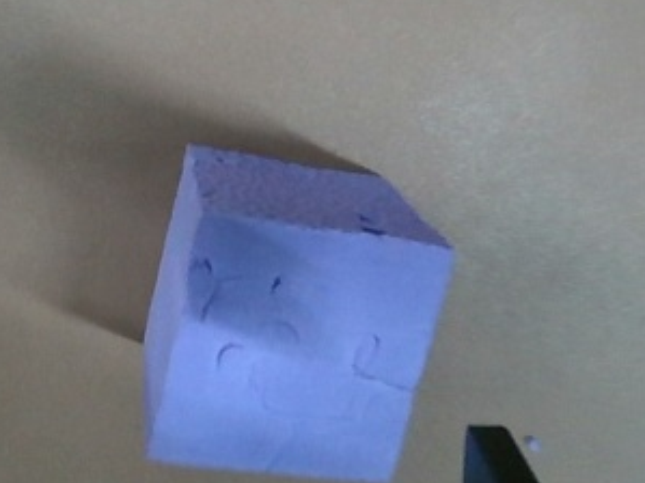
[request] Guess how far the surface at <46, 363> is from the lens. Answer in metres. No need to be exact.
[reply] 0.24 m
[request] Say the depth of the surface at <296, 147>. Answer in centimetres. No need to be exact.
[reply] 24 cm
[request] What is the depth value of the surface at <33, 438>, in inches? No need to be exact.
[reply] 10 in
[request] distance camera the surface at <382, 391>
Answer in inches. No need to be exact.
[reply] 8 in
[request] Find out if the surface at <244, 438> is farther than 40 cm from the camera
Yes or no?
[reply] no
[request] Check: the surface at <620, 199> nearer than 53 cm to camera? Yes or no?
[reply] yes
